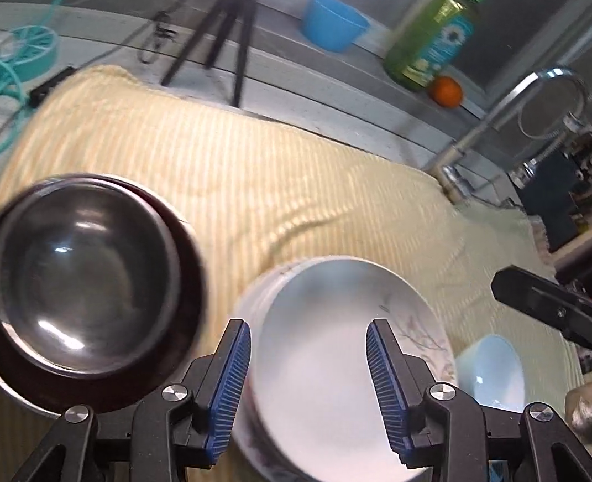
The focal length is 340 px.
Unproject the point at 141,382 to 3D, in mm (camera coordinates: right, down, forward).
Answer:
(-79, 71, 149)

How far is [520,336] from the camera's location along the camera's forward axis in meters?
0.434

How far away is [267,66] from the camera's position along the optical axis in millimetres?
482

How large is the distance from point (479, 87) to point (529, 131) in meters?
0.174

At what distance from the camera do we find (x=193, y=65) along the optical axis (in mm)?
450

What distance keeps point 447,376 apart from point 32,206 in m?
0.327

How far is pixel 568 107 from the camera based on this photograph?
0.567 m

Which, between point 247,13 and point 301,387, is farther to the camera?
point 247,13

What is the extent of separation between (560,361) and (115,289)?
69.9 centimetres

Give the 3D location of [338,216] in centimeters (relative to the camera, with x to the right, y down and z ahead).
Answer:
(4.5, -2.6, 36.1)

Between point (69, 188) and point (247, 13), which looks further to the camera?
point (247, 13)

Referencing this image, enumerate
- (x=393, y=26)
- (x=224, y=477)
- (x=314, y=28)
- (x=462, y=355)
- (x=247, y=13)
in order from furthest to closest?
1. (x=393, y=26)
2. (x=314, y=28)
3. (x=247, y=13)
4. (x=462, y=355)
5. (x=224, y=477)

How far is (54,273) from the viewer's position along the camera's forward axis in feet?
0.517

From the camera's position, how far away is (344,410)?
22.9 centimetres

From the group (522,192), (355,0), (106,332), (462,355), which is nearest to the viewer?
(106,332)

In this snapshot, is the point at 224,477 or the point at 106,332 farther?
the point at 224,477

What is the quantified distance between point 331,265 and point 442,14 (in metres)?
0.483

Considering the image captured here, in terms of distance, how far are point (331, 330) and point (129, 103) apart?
30.5 centimetres

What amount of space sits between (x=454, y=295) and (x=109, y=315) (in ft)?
1.257

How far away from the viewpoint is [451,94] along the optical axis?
0.582 m

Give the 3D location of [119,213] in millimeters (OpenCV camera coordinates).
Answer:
(-104, -16, 180)

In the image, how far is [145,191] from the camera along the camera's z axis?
192 mm

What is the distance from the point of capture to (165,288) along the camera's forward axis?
177 mm
